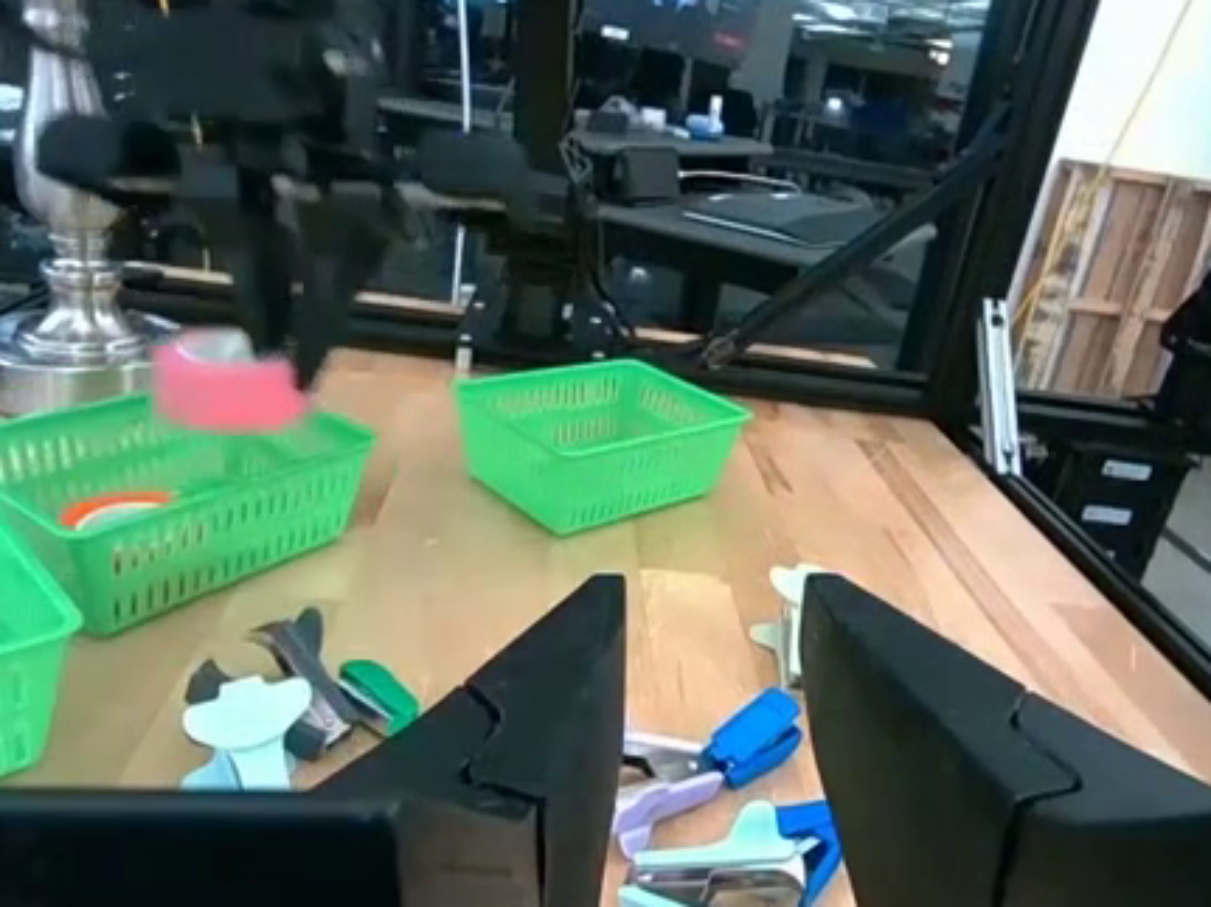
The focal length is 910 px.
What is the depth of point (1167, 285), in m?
3.321
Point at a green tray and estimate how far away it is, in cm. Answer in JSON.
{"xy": [597, 464], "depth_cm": 49.5}
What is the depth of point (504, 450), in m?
0.513
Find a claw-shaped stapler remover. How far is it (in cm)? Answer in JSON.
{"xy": [689, 768], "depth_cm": 33.2}
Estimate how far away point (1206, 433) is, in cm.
80.5
